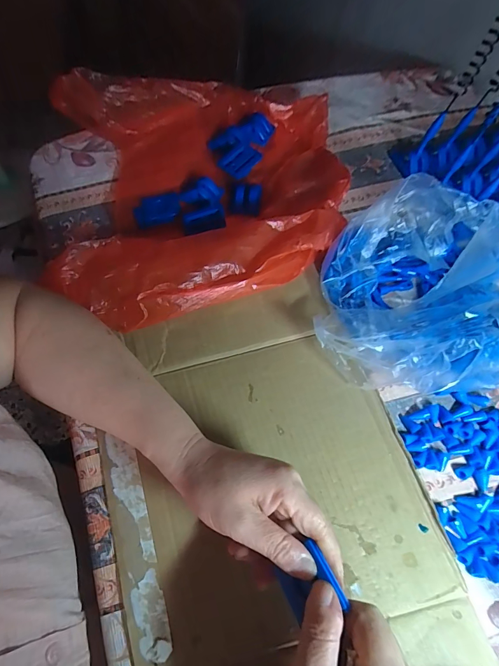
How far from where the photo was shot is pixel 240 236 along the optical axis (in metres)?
0.378

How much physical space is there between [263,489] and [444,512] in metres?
0.169

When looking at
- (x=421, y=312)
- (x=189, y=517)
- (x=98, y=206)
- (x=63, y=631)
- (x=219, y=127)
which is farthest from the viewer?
(x=219, y=127)

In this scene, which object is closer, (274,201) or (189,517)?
(189,517)

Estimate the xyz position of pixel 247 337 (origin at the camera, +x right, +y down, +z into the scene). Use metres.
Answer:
(-0.006, 0.008, 0.357)

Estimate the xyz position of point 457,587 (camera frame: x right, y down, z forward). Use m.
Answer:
(0.152, 0.192, 0.270)

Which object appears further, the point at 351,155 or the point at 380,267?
the point at 351,155

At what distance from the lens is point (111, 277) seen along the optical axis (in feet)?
1.115

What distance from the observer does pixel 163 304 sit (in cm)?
33.9

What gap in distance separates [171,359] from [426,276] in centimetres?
27.3

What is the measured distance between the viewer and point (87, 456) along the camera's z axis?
0.284 metres

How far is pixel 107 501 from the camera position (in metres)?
0.265

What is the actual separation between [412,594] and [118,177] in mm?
509

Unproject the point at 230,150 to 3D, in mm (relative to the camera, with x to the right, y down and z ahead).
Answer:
(-30, -210, 477)

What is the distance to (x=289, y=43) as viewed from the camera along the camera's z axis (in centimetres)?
110.1

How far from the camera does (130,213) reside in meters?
0.428

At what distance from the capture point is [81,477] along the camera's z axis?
27.4cm

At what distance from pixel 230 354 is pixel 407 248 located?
0.663 ft

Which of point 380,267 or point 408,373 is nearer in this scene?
point 408,373

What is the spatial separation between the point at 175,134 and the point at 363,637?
54.2cm

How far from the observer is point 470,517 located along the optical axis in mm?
296

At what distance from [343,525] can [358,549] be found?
0.77 inches

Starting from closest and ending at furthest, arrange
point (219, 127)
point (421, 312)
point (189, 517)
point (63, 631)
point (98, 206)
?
point (63, 631) → point (189, 517) → point (421, 312) → point (98, 206) → point (219, 127)
